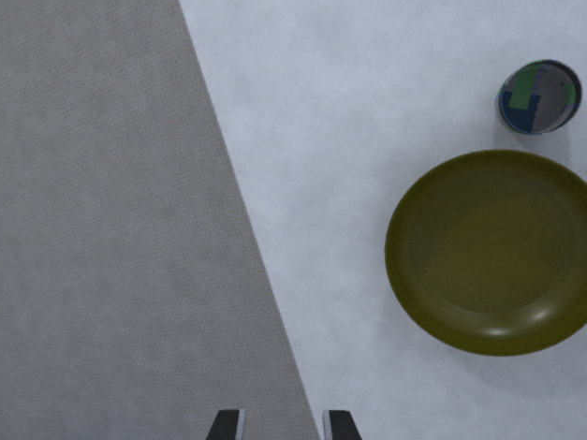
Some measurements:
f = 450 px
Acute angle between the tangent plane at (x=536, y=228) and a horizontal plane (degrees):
0
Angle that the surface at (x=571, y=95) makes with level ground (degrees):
89
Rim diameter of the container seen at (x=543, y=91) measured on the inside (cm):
5.1
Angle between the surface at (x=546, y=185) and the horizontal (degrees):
36
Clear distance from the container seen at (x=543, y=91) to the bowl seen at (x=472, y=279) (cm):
1.3
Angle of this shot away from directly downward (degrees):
19
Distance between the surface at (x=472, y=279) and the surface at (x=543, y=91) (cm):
16.3
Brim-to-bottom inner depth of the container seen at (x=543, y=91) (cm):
3.7
